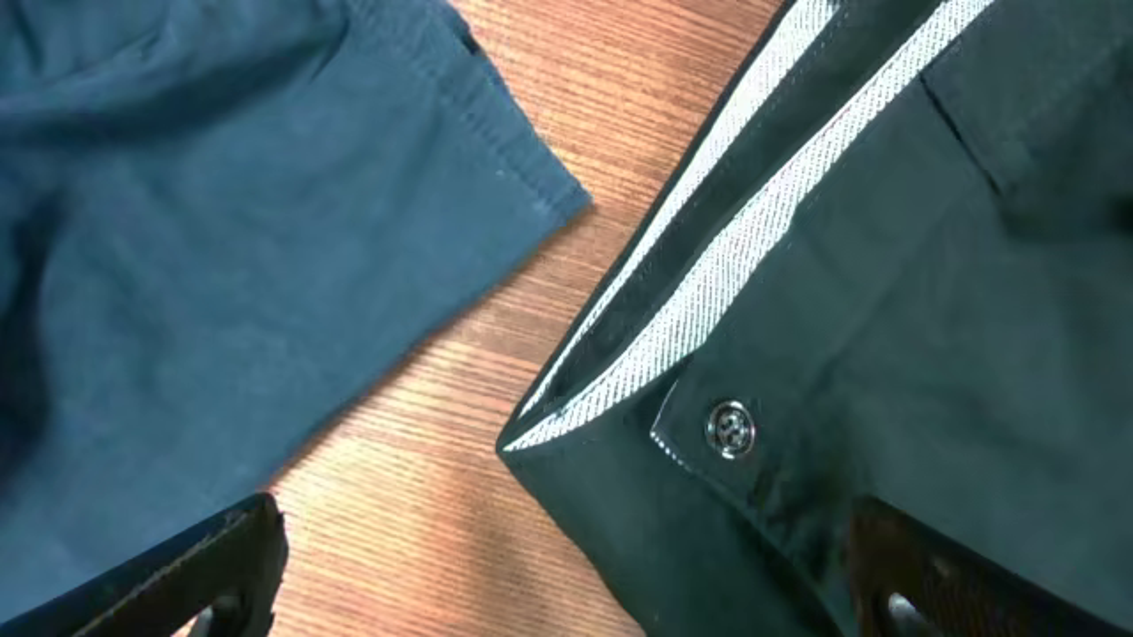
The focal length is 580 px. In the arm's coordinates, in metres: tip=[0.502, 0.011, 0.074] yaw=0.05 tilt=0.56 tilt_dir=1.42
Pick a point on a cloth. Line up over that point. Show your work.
Cloth: pixel (285, 179)
Spot straight below the gripper: (536, 465)
Error right in the image ~ -0.071 m
Error up in the image ~ 0.078 m
Image right, in the arm's axes = (cos(yaw), sin(yaw)) = (cos(0.05), sin(0.05)) = (0.999, 0.050)
Image up, in the arm's axes = (-sin(yaw), cos(yaw)) = (-0.050, 0.999)
Move = error right * image right + error up * image up = -0.071 * (0.999, 0.050) + 0.078 * (-0.050, 0.999) = (-0.075, 0.074) m
Target = tip + move = (0.502, 0.011) + (-0.075, 0.074) = (0.427, 0.085) m
Length of the move = sqrt((-0.075)**2 + 0.074**2) = 0.105 m
Lined up to begin with (within 0.02 m)? 0.105 >= 0.02, so no
